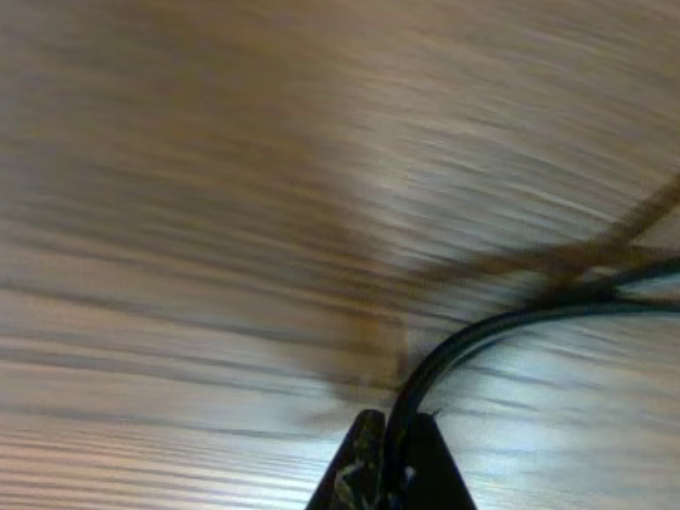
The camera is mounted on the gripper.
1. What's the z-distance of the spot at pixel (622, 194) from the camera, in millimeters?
89 millimeters.
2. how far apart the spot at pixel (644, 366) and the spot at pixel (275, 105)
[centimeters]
8.7 centimeters.
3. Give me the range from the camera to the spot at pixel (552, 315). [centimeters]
10.0 centimeters.
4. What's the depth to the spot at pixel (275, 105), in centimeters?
7.4 centimeters.
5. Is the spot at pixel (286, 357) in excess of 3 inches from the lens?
Yes.
